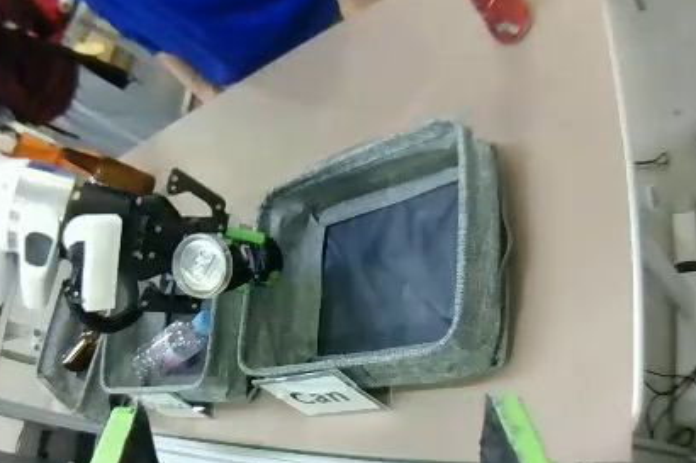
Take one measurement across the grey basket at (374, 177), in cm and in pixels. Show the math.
Real size ≈ 23.5 cm
Edge pixels: (373, 145), (373, 387)
Size in pixels = 387 - 145 = 242 px
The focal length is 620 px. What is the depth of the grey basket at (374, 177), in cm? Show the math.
Distance = focal length * real size / size in pixels = 620 * 23.5 / 242 = 60.2 cm
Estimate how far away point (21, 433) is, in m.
2.86
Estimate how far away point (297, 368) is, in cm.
57.0
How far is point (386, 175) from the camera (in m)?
0.64
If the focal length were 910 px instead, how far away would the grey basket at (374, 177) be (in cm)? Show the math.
Distance = focal length * real size / size in pixels = 910 * 23.5 / 242 = 88.4 cm
